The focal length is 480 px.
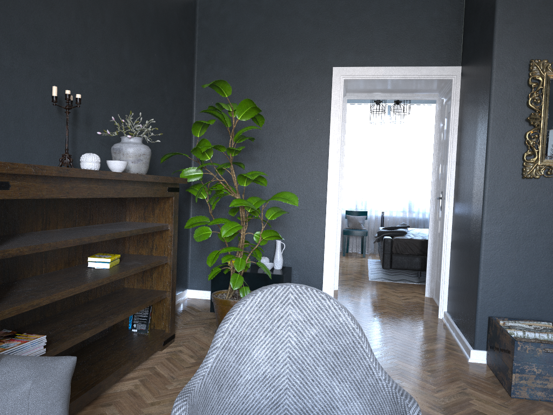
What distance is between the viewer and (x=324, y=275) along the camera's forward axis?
4546mm

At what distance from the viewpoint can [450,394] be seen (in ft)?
8.89

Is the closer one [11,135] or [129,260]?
[11,135]

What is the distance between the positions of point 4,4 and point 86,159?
2.66ft

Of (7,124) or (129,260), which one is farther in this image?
(129,260)

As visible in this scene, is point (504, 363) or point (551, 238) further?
point (551, 238)

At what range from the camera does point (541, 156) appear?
3119 millimetres

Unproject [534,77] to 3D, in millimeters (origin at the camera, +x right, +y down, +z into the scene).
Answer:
(1675, -893, 3110)

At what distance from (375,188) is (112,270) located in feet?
22.3

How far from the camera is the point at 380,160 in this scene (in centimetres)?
885

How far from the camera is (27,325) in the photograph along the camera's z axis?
2441mm

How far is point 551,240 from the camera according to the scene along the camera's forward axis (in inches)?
124

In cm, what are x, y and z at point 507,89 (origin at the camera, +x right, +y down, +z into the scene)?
(153, -83, 317)

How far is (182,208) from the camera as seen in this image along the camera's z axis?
181 inches

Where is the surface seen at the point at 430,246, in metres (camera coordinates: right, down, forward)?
(1.70, 0.34, 5.29)

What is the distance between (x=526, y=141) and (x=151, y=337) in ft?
9.16

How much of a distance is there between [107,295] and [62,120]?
1.17 meters

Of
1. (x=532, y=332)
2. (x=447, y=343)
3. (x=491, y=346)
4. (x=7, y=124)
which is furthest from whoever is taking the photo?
(x=447, y=343)

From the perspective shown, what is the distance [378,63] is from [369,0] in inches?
22.8

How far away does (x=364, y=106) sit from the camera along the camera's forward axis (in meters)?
8.89

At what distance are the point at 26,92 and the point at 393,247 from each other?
4.86 m

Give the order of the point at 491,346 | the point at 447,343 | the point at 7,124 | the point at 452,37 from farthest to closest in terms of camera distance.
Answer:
the point at 452,37 > the point at 447,343 > the point at 491,346 > the point at 7,124

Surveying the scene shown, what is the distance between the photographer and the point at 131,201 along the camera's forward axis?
3.41m
